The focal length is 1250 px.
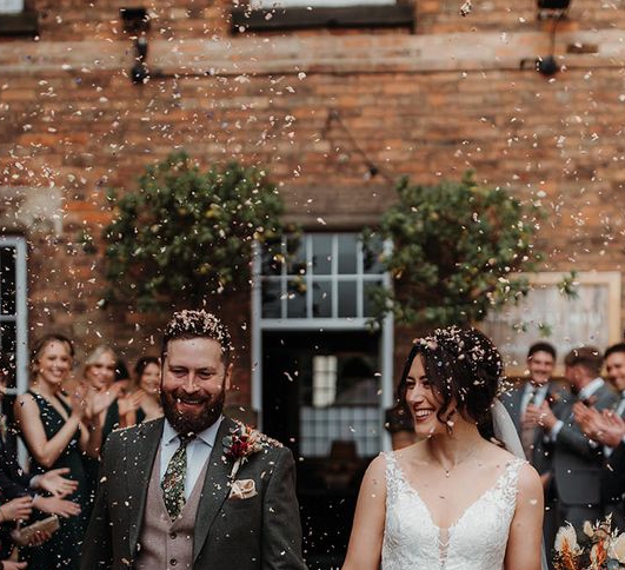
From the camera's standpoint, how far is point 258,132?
950cm

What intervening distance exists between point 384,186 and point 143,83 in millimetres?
2008

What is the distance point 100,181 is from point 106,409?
2945mm

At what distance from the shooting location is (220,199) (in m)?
8.81

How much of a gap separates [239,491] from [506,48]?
6472 mm

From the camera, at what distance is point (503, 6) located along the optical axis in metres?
9.49

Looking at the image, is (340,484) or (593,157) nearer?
(593,157)

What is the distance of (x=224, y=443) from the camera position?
3.81 meters

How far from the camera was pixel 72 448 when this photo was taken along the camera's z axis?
22.3 ft

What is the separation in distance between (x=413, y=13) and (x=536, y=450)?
11.9 feet

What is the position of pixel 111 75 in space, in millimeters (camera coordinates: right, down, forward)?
(-1545, -1603, 9573)

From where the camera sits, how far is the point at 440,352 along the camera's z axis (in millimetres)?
3970

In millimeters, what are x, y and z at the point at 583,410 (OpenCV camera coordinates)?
(1318, 610, 6117)

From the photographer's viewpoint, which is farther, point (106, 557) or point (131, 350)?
point (131, 350)

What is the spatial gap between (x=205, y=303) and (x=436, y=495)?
5.41m

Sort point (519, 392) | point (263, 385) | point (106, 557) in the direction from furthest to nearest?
point (263, 385)
point (519, 392)
point (106, 557)

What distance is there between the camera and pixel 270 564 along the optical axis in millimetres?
3728

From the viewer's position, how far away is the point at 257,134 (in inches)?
374

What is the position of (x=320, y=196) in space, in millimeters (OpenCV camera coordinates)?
(63, -676, 9512)

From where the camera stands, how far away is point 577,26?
9433 mm

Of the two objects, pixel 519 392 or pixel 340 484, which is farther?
pixel 340 484

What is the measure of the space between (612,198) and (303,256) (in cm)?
238

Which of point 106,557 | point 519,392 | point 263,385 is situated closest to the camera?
point 106,557
